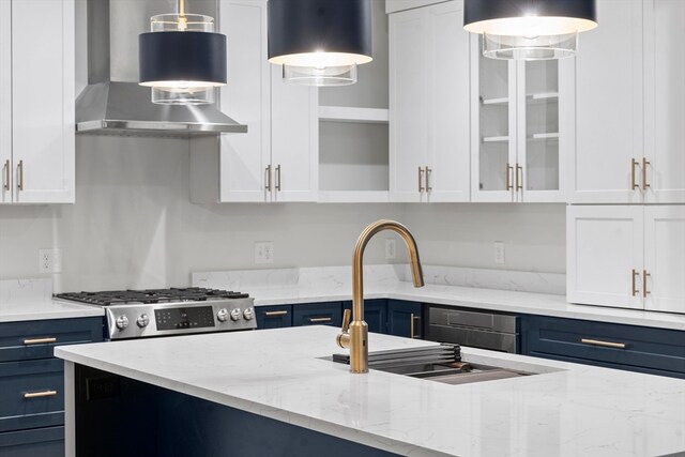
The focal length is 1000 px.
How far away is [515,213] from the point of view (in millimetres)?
5598

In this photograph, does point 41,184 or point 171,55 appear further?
point 41,184

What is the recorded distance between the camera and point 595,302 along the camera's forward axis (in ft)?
15.0

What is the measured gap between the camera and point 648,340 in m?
4.12

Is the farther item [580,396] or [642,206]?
[642,206]

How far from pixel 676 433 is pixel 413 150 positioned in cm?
372

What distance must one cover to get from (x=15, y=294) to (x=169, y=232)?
0.90 m

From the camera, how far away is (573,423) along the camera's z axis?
2.18 m

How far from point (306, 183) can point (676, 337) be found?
88.7 inches

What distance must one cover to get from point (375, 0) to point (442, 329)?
83.2 inches

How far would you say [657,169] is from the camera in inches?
169

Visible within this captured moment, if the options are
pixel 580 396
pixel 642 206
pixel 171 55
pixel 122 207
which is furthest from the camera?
pixel 122 207

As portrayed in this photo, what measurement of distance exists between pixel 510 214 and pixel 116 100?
225 centimetres

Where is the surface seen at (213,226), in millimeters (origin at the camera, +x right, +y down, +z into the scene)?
(-723, -12, 5629)

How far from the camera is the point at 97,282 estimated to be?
5.26m

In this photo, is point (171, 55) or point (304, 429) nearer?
point (304, 429)

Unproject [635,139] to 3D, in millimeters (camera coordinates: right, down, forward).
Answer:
(1273, -386, 4367)

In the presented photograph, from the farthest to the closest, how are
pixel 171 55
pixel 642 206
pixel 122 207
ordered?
pixel 122 207 > pixel 642 206 > pixel 171 55

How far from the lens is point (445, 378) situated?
2895 mm

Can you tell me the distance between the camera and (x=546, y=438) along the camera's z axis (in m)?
2.04

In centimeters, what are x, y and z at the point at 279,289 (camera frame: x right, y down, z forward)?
(-35, 34, 559)

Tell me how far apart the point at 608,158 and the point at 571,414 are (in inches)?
95.5

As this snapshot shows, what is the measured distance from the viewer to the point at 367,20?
273 centimetres
